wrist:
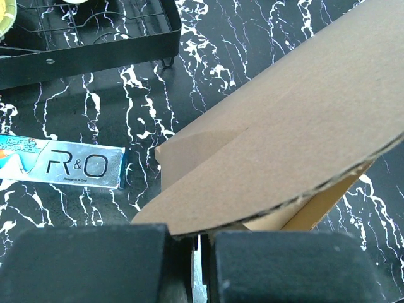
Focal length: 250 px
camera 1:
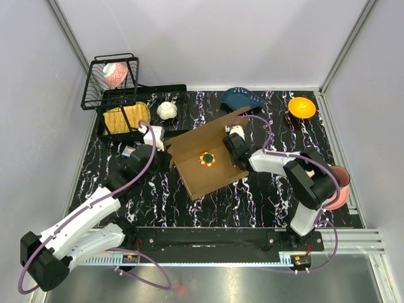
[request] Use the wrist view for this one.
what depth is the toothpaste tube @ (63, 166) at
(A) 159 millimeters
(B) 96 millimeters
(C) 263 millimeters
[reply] (C)
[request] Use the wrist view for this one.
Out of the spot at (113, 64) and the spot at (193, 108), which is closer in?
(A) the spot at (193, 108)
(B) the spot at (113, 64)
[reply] (B)
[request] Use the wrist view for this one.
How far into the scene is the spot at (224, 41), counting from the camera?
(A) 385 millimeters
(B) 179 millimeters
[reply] (A)
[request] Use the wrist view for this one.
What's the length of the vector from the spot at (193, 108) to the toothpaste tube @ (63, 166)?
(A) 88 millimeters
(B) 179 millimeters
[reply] (B)
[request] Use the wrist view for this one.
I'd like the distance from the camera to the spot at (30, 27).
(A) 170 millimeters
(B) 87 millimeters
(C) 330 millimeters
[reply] (C)
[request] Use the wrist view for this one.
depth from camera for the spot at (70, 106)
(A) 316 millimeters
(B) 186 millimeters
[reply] (A)
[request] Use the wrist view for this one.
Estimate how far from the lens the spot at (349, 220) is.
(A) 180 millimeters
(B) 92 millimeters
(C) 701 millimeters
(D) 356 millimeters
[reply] (D)
